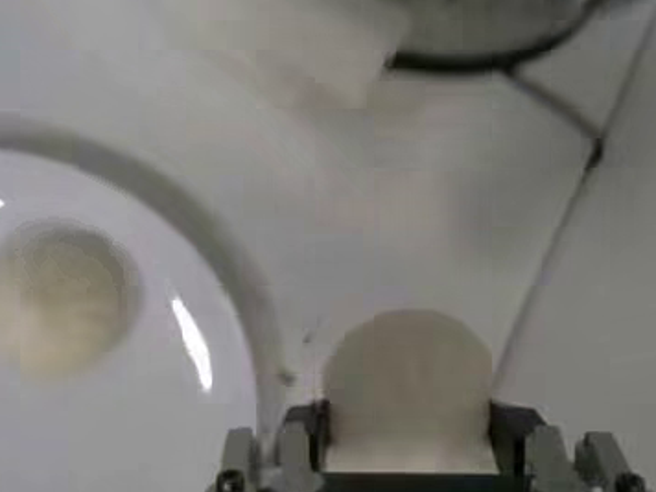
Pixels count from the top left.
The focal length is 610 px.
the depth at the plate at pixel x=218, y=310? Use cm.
43.3 cm
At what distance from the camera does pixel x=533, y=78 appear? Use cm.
52.8 cm
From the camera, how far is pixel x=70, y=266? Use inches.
15.6 in
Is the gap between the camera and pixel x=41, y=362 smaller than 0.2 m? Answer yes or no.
No
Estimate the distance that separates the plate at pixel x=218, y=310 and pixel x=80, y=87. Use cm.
17.3 cm
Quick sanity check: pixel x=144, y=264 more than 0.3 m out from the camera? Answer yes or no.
Yes
